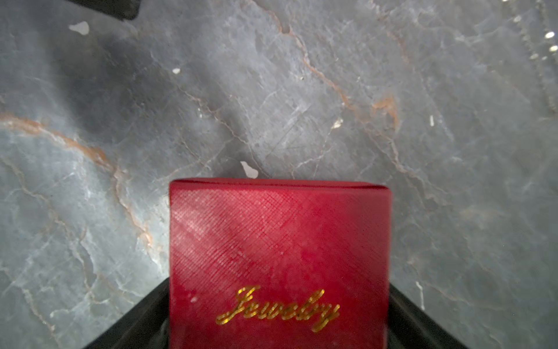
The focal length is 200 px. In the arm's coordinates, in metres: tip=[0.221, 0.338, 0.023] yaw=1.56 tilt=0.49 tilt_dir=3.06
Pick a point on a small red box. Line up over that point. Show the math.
Small red box: at (280, 249)
Going straight down, the gripper lands at: (274, 285)
Error right in the picture ≈ 0.001 m
Error up in the picture ≈ 0.025 m
Picture right, in the arm's axes = (cos(yaw), sin(yaw)) = (cos(1.56), sin(1.56)) = (0.011, 1.000)
Picture up, in the arm's axes = (-sin(yaw), cos(yaw)) = (-1.000, 0.011)
Move = error right × picture right + error up × picture up = 0.001 × (0.011, 1.000) + 0.025 × (-1.000, 0.011) = (-0.025, 0.001) m
New position = tip + move = (0.221, 0.338) + (-0.025, 0.001) = (0.196, 0.339) m
Distance to move = √((-0.025)² + 0.001²) = 0.025 m
Lined up already (within 0.02 m)? 0.025 ≥ 0.02, so no
